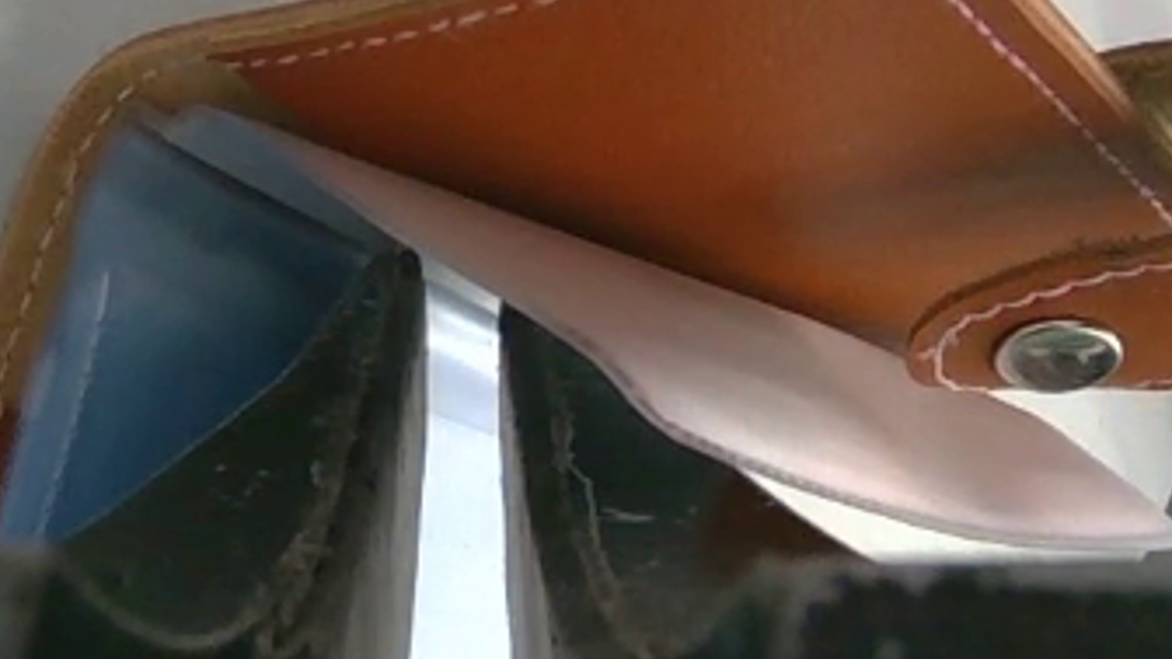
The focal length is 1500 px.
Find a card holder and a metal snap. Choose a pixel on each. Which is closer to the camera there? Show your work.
Card holder: at (765, 85), depth: about 10.4 cm
Metal snap: at (1055, 357), depth: about 12.5 cm
Depths: 10.4 < 12.5
Closer to the camera: card holder
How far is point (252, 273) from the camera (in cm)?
13.7
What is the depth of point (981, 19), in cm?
9.4
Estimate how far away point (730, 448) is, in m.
0.112
